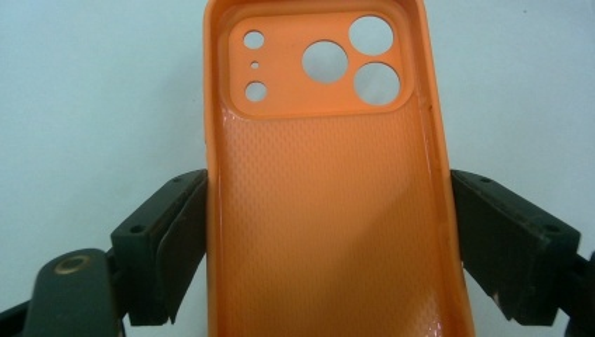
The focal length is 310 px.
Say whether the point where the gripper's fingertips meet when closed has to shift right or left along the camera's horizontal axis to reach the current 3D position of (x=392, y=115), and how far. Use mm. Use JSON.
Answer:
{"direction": "right", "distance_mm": 20}

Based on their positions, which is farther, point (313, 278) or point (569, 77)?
point (569, 77)

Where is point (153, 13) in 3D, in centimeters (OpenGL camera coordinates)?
(-8.4, 9.0, -17.5)

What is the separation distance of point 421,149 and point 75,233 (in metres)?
0.144

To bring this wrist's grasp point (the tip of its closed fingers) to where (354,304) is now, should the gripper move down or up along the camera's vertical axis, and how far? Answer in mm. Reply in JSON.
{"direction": "down", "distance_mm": 31}

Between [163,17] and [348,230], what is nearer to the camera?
[348,230]

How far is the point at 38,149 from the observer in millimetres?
145

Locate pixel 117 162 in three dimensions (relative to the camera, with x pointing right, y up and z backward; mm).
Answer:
(-86, 3, -143)

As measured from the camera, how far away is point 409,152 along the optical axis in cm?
9.3

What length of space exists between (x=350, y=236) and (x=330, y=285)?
1.5cm

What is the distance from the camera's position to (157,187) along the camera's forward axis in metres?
0.139

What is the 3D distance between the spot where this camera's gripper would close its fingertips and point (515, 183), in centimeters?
9.5

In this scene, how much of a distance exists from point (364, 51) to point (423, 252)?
0.388 ft

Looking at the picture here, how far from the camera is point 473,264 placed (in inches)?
3.07

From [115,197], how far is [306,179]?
0.318 ft

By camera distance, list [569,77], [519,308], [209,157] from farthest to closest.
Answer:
[569,77] > [209,157] > [519,308]

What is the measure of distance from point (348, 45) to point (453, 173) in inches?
2.07

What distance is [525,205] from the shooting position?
0.068 meters

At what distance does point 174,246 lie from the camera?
6.8 centimetres

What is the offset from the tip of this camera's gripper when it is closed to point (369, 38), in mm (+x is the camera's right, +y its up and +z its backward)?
(31, 80, -57)

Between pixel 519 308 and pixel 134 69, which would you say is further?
pixel 134 69

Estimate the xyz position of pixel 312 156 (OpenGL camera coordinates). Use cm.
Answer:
(0.4, 0.4, -9.3)

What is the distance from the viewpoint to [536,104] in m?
0.155

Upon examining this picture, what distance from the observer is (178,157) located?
0.144 m

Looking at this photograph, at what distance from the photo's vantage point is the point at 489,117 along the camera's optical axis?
152mm

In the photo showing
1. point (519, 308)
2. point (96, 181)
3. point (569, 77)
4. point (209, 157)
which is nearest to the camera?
point (519, 308)

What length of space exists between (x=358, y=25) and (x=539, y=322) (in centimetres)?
15.9
